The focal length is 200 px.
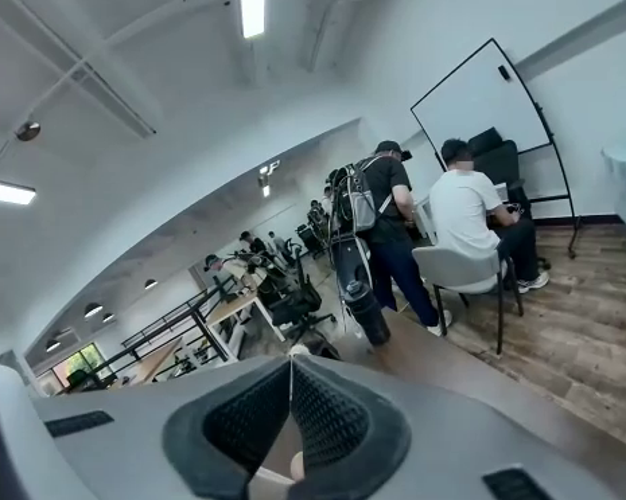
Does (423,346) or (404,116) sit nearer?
(423,346)

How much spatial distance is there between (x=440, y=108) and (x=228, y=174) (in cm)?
250.3

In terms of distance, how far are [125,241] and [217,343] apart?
1862mm

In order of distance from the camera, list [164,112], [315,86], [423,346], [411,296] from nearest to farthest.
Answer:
[423,346], [411,296], [164,112], [315,86]

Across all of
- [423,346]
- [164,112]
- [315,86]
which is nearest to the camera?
[423,346]

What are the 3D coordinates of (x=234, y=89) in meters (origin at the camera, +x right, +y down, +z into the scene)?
(-1.049, -2.277, 2.280)

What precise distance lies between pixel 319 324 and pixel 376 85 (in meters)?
3.202

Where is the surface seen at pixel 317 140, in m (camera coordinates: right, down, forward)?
(0.077, -1.578, 2.716)

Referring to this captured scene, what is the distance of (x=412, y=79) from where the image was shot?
178.8 cm

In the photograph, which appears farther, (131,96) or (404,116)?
(404,116)

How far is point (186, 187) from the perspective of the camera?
2.208 meters

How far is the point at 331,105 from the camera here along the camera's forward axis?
2584mm

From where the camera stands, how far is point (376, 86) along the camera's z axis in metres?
2.243

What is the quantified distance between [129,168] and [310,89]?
278.3 centimetres

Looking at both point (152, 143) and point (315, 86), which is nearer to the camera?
point (152, 143)

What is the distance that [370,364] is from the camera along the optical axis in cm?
52.1

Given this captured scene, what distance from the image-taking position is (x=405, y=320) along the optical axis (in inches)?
24.33

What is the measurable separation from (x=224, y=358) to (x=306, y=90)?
13.079 feet

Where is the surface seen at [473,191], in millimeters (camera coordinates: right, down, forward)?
(921, -333, 989)

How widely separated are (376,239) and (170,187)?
8.208 ft

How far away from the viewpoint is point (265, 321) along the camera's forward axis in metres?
3.396

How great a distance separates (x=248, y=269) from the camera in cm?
255.6

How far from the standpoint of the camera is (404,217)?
1180 millimetres
